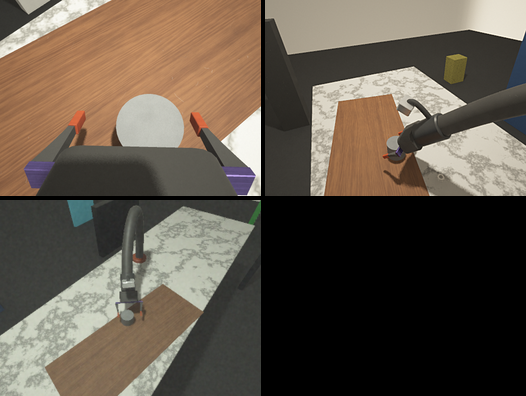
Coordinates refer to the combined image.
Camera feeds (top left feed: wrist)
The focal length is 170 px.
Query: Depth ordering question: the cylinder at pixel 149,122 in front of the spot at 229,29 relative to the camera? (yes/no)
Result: yes
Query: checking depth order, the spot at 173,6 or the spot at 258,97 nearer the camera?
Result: Of the two, the spot at 173,6 and the spot at 258,97, the one nearest the camera is the spot at 258,97.
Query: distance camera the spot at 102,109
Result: The picture puts the spot at 102,109 at a depth of 19.6 cm.
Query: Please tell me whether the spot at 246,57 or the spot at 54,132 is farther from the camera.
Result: Of the spot at 246,57 and the spot at 54,132, the more remote from the camera is the spot at 246,57.
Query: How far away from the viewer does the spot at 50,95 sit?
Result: The camera depth at the spot at 50,95 is 20.6 cm.
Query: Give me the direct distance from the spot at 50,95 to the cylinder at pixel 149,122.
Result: Between the spot at 50,95 and the cylinder at pixel 149,122, the distance is 13.5 cm.
